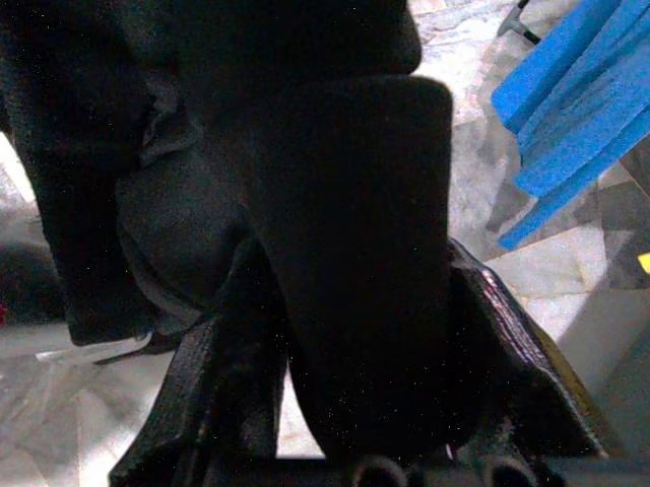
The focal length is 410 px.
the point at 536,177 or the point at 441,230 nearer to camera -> point at 441,230
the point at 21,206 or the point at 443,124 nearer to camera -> point at 443,124
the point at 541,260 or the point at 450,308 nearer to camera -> point at 450,308
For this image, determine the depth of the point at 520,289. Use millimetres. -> 807
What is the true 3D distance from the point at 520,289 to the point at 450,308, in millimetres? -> 824
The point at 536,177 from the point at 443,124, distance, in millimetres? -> 582
